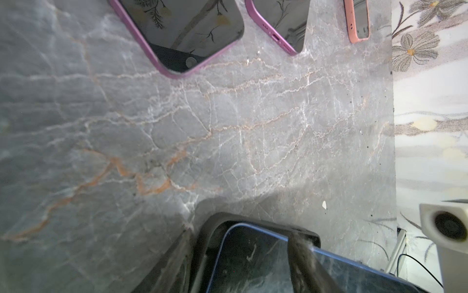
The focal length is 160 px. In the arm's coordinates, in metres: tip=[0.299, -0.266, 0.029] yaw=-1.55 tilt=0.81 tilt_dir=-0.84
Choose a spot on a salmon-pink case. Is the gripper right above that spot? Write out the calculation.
Salmon-pink case: pixel (350, 22)
Going straight down, the gripper lands at: (234, 236)
Offset right in the picture: about 0.226 m
Offset up in the picture: about 0.225 m
Picture right, in the arm's axes = (cos(yaw), sin(yaw)) = (cos(-1.55), sin(-1.55)) = (0.021, -1.000)
Picture up, in the arm's axes = (-sin(yaw), cos(yaw)) = (1.000, 0.021)
Move = offset right * picture right + offset up * picture up = 0.226 * (0.021, -1.000) + 0.225 * (1.000, 0.021) = (0.230, -0.221) m
New position = tip + move = (0.299, -0.266) + (0.230, -0.221) = (0.529, -0.487) m
Distance to move = sqrt(0.230^2 + (-0.221)^2) = 0.319 m
Lined up (within 0.02 m)? 0.319 >= 0.02, so no
